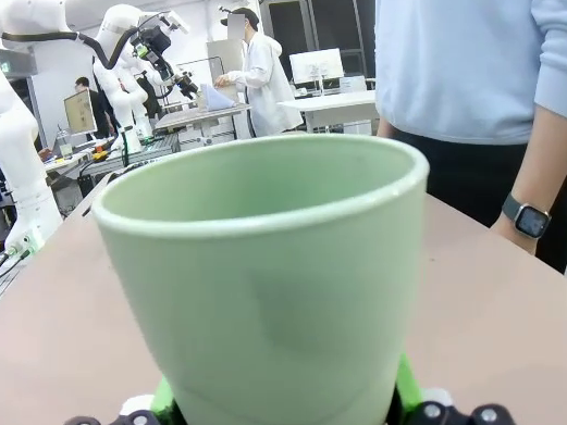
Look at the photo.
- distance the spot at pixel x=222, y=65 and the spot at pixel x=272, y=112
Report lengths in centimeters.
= 348.5
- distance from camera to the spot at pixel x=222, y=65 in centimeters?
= 552.9
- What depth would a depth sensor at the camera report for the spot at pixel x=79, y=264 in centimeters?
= 47.6
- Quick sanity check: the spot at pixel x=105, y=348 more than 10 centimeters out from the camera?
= yes
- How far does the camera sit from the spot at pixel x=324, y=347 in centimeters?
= 7.2
